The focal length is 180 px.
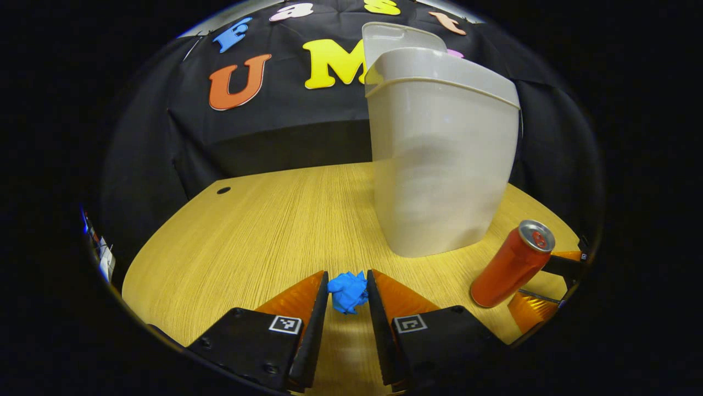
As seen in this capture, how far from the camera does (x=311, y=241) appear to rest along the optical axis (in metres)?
0.26

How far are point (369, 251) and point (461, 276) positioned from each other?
135mm

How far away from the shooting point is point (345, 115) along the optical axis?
1.724 ft

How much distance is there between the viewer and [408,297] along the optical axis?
3.77 inches

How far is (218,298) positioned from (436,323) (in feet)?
0.79

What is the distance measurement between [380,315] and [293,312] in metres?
0.05

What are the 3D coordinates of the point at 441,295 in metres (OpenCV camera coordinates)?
(0.106, 0.121, 0.156)

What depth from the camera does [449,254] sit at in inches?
8.33

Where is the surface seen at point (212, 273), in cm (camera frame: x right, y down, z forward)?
(-20.6, 12.0, 18.1)

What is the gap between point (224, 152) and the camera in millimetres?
531

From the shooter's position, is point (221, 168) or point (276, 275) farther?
point (221, 168)

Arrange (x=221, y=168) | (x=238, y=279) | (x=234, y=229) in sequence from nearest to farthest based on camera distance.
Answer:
(x=238, y=279)
(x=234, y=229)
(x=221, y=168)

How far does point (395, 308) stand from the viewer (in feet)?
0.27

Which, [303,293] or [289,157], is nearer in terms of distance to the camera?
[303,293]

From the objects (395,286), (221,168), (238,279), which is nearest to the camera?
(395,286)

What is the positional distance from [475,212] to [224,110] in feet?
2.64

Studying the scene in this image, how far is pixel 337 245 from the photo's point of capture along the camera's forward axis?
25.0cm

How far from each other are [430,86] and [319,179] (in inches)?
16.78

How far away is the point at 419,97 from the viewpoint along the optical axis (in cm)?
11.2

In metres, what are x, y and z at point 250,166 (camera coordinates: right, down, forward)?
(-0.381, -0.160, 0.582)

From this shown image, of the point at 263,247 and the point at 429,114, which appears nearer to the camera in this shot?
the point at 429,114

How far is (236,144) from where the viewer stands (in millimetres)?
525

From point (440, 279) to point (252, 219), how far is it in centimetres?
34.8
